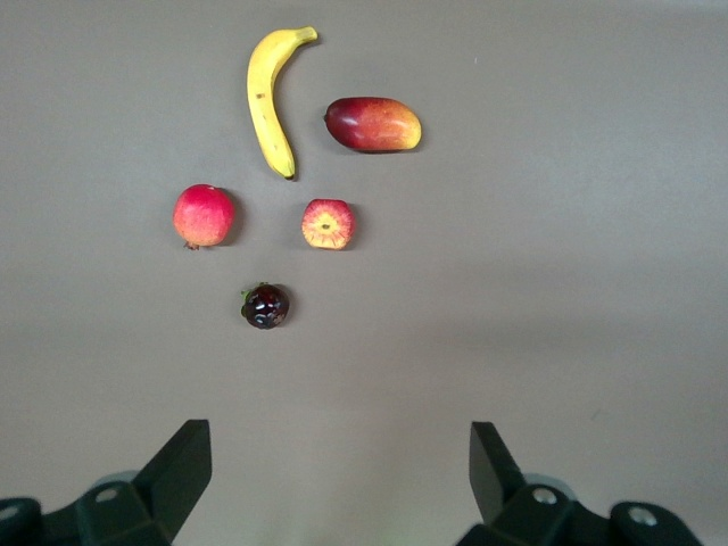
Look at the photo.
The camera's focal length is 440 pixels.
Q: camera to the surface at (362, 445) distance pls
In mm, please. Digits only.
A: 659
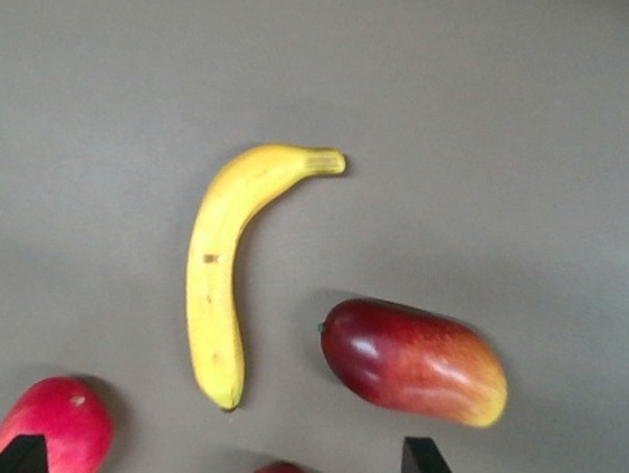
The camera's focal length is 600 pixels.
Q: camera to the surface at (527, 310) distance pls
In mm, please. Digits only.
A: 417
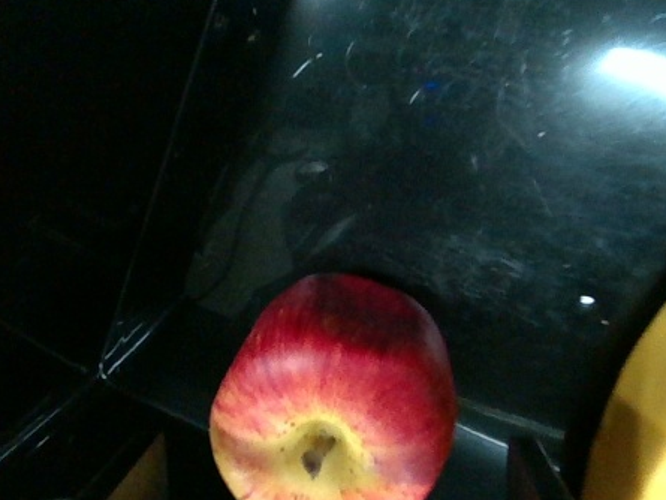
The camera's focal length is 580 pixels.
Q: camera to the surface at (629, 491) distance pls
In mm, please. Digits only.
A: 165
